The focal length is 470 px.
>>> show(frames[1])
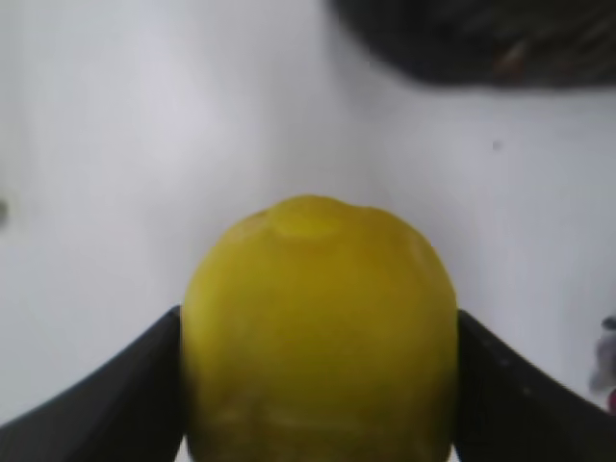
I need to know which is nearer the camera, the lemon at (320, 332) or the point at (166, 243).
lemon at (320, 332)

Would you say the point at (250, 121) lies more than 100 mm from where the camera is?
yes

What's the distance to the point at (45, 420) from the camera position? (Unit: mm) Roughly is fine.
71

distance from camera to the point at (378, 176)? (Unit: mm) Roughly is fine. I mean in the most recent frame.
236

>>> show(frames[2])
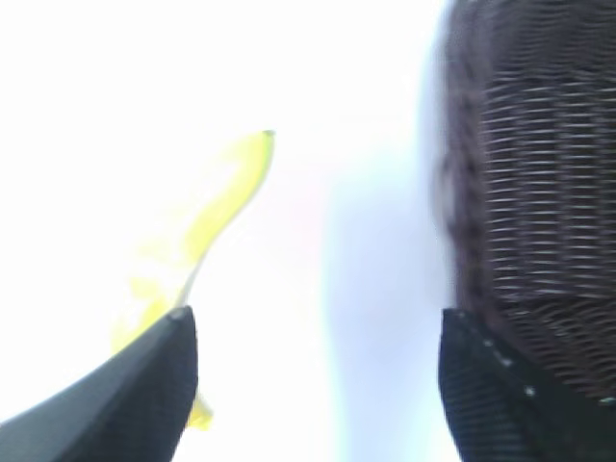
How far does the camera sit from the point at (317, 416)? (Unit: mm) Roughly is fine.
289

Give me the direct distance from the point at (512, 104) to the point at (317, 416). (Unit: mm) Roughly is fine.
216

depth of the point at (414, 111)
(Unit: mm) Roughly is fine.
279

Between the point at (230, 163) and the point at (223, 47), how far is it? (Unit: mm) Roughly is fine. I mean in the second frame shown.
67

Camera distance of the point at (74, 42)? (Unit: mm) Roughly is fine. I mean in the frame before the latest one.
211

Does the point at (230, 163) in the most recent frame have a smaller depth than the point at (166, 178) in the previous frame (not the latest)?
no

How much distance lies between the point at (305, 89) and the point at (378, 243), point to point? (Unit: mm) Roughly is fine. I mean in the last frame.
102

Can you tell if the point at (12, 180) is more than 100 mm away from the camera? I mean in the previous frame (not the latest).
yes

